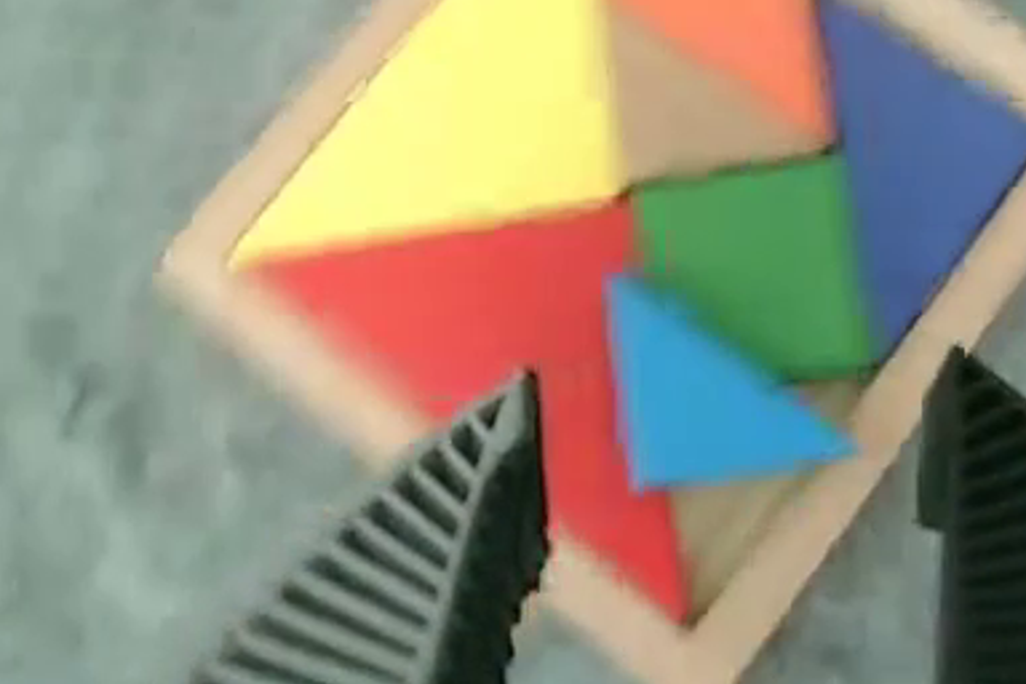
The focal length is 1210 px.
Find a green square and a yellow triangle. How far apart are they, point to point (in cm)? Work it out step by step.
Green square: pixel (752, 244), depth ≈ 20.1 cm
Yellow triangle: pixel (484, 124), depth ≈ 20.8 cm
Gap in the image plane ≈ 5.0 cm
Depth gap = 20.8 − 20.1 = 0.7 cm
Straight-line distance = √(gap in the image plane² + depth gap²) = √(5.0² + 0.7²) = 5.0 cm
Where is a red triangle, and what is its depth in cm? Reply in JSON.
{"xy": [447, 311], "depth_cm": 20.4}
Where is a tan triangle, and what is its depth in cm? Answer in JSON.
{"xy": [685, 121], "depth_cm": 20.5}
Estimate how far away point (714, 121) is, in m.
0.205
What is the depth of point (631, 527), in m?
0.197
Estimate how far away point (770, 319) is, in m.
0.199
